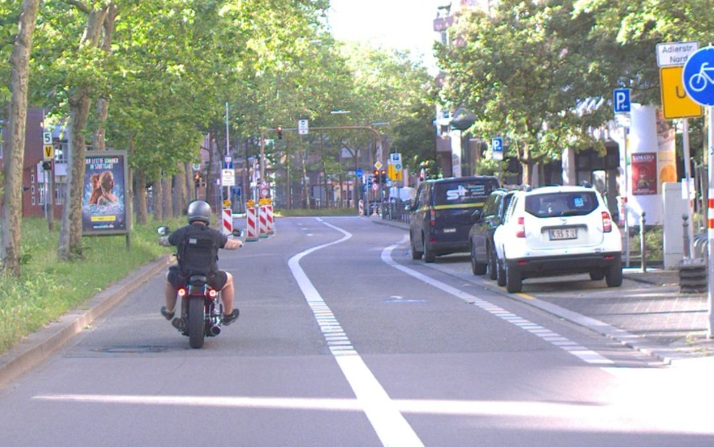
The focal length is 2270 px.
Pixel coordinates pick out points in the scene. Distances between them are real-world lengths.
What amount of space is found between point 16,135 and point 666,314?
11555 mm

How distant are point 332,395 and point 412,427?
2.83 metres

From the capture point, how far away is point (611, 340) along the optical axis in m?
25.4

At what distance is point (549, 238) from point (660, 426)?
19.2m

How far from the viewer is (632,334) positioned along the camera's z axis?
26.2 metres

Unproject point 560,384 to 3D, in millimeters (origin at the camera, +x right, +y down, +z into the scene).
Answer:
(1763, 1384, 19727)

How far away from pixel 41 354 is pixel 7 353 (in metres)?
1.17

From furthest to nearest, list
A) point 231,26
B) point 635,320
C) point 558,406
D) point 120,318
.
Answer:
1. point 231,26
2. point 120,318
3. point 635,320
4. point 558,406

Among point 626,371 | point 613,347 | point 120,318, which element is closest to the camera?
point 626,371

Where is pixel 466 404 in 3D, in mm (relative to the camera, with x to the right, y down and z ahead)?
(844, 1389, 17539)

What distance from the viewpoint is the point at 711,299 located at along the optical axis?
32.0 metres

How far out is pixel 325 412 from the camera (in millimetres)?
16977

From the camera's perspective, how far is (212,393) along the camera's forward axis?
1903 cm

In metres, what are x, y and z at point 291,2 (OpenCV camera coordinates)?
(-1.69, -5.70, 58.84)

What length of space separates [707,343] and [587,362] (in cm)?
239

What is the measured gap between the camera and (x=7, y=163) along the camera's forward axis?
102ft

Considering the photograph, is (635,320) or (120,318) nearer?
(635,320)

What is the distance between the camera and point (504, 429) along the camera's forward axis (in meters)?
15.7

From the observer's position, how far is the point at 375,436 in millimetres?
15259

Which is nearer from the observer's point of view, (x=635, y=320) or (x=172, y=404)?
(x=172, y=404)

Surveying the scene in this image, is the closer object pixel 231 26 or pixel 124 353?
pixel 124 353

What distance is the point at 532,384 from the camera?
19702 millimetres

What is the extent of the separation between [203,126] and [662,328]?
142 ft
